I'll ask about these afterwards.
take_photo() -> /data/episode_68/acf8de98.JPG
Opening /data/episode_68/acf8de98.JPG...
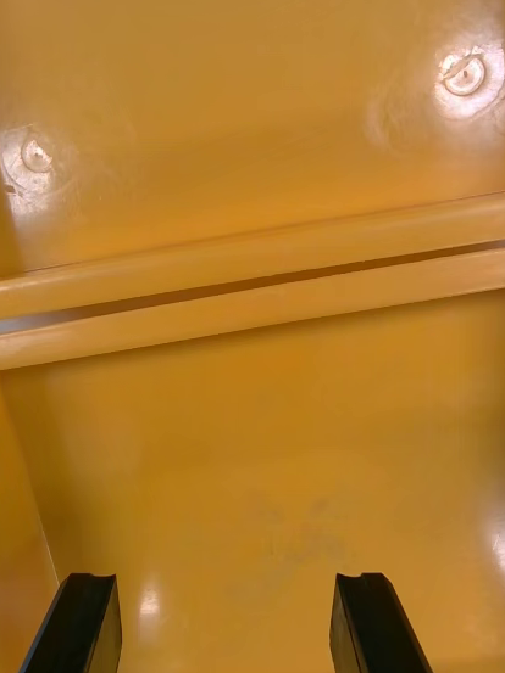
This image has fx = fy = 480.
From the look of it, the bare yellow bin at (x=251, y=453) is 26.4 centimetres from the camera.
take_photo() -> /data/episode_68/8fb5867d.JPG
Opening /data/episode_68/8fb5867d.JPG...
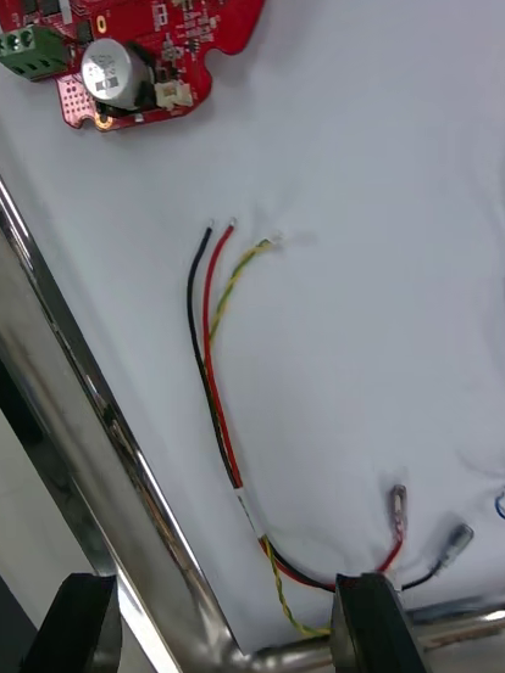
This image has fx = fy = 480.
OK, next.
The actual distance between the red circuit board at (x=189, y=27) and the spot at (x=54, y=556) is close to 21.0 centimetres.
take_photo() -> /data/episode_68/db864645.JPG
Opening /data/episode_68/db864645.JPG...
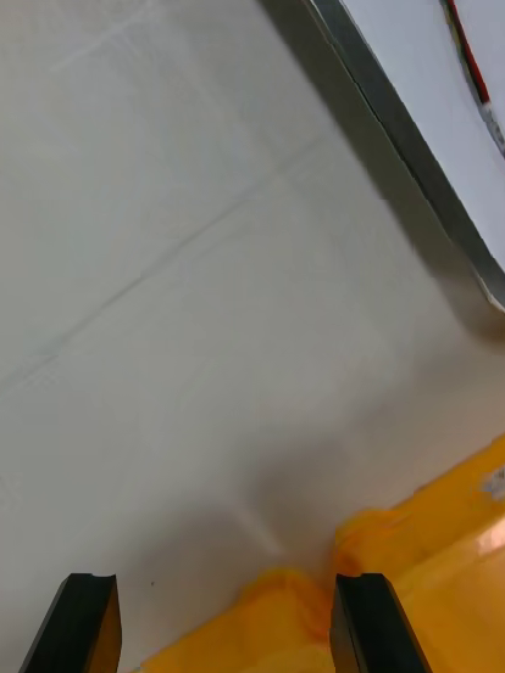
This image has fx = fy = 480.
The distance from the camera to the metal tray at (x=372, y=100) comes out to 20.5 centimetres.
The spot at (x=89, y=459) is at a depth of 25.5 centimetres.
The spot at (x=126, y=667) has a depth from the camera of 28.4 centimetres.
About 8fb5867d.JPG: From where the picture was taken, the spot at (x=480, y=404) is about 16.9 centimetres away.
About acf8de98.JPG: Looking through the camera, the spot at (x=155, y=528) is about 27.1 centimetres away.
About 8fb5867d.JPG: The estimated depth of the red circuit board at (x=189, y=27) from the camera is 13.7 centimetres.
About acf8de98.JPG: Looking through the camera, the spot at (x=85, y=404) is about 25.9 centimetres away.
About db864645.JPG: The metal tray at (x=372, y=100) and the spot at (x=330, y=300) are 9.3 centimetres apart.
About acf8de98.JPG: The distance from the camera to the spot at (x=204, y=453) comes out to 26.4 centimetres.
